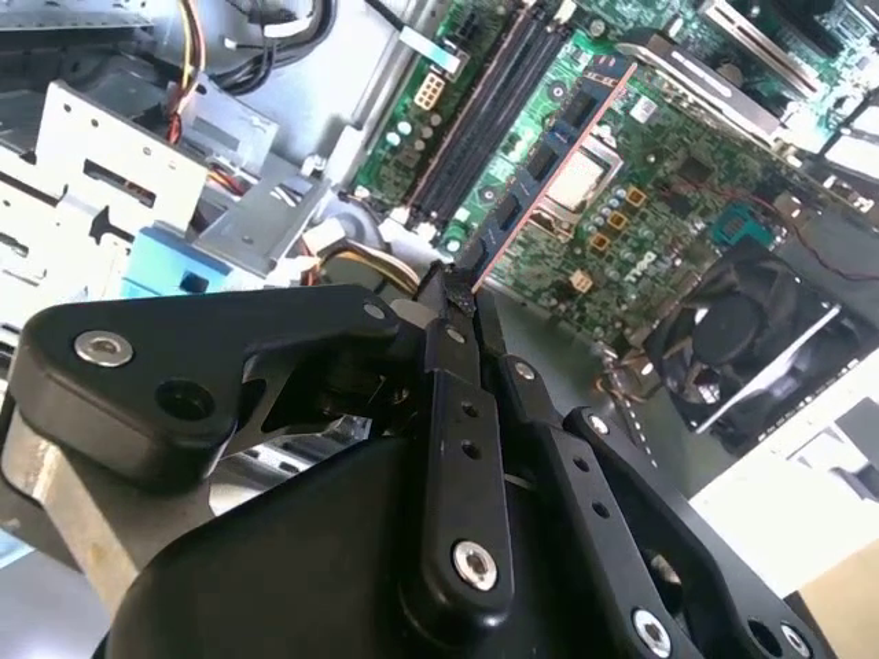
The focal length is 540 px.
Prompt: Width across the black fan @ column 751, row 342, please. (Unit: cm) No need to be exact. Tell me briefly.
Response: Around 9 cm across.

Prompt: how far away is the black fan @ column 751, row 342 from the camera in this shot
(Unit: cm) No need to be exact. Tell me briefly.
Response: Somewhere near 28 cm.

